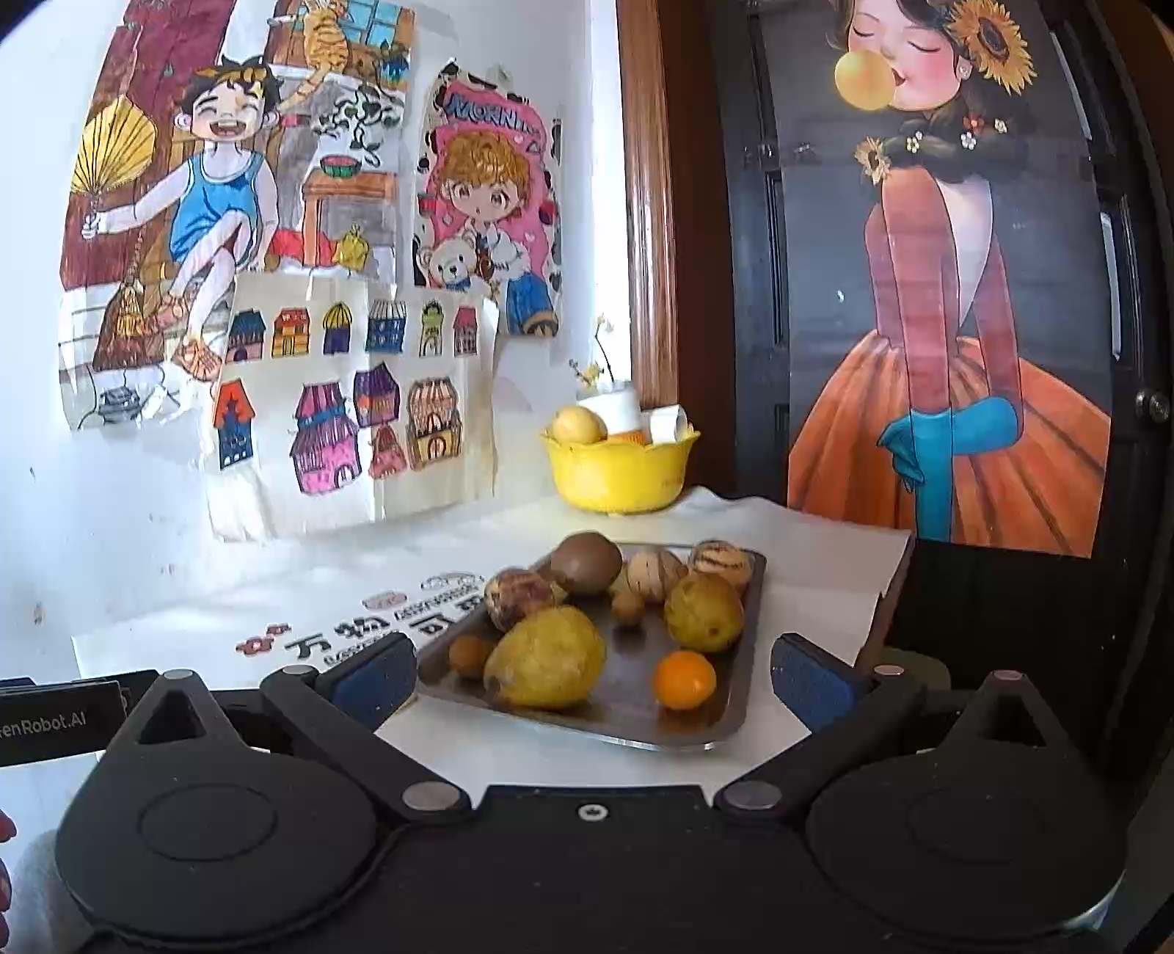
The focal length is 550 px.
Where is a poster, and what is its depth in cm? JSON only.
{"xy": [242, 133], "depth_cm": 36.4}
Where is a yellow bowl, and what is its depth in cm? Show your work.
Location: (613, 475)
Endpoints: (552, 473), (684, 471)
Apparent span = √((684 - 552)² + (473 - 471)²) = 132 px
Real span ≈ 16.9 cm
Depth = focal length · real span / apparent span = 550 · 16.9 / 132 = 70.4 cm
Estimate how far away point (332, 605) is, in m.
0.440
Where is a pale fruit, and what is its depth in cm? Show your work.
Location: (548, 664)
Endpoints: (512, 629), (583, 699)
Apparent span = √((583 - 512)² + (699 - 629)²) = 100 px
Real span ≈ 5.6 cm
Depth = focal length · real span / apparent span = 550 · 5.6 / 100 = 30.8 cm
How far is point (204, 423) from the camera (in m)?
0.416
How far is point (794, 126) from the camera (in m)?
0.771
